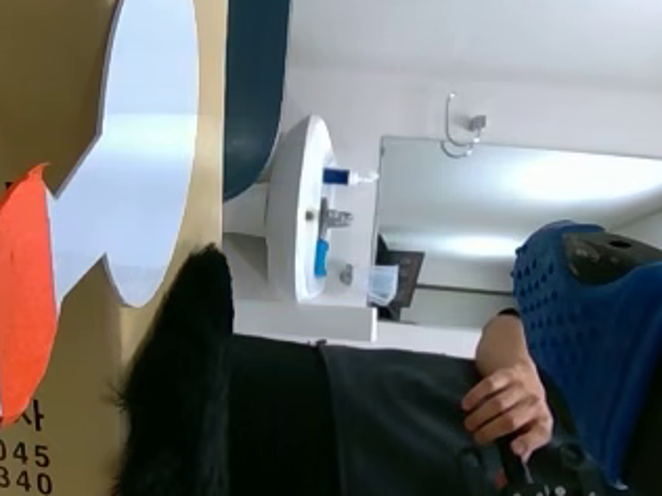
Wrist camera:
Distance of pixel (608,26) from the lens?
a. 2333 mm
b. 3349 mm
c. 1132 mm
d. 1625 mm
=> a. 2333 mm
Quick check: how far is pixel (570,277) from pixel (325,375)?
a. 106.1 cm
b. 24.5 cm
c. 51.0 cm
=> a. 106.1 cm
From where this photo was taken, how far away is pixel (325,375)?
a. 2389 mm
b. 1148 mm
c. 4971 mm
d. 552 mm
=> b. 1148 mm
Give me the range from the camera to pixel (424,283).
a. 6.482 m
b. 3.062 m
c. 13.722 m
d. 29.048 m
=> b. 3.062 m
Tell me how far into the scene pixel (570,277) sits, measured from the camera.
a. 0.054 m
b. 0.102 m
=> b. 0.102 m
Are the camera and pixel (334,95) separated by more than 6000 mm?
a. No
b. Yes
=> a. No
